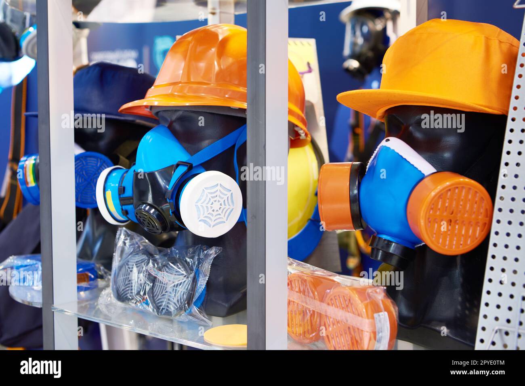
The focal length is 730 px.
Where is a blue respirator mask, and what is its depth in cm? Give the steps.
Position in the image: (404, 204)
Opposite edges: (320, 186), (490, 222)
Apparent size = sqrt((490 - 320)^2 + (222 - 186)^2) = 174 px
True size: about 20.8 cm
Depth = focal length * true size / apparent size = 730 * 20.8 / 174 = 87.3 cm
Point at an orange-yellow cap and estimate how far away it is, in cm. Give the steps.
Position in the image: (444, 71)
Opposite edges: (337, 96), (516, 55)
Apparent size = sqrt((516 - 337)^2 + (96 - 55)^2) = 184 px
True size: about 21.9 cm
Depth = focal length * true size / apparent size = 730 * 21.9 / 184 = 86.9 cm
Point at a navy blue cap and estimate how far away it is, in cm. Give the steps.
Position in the image: (108, 90)
Opposite edges: (26, 113), (152, 84)
Apparent size = sqrt((152 - 26)^2 + (113 - 84)^2) = 129 px
True size: about 21.3 cm
Depth = focal length * true size / apparent size = 730 * 21.3 / 129 = 120.5 cm
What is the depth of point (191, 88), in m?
0.975
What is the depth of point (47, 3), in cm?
100.4
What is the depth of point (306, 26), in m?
1.257
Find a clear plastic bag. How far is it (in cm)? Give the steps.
Position in the image: (160, 277)
Opposite edges: (113, 263), (204, 290)
Apparent size = sqrt((204 - 113)^2 + (290 - 263)^2) = 95 px
True size: about 13.1 cm
Depth = focal length * true size / apparent size = 730 * 13.1 / 95 = 100.7 cm
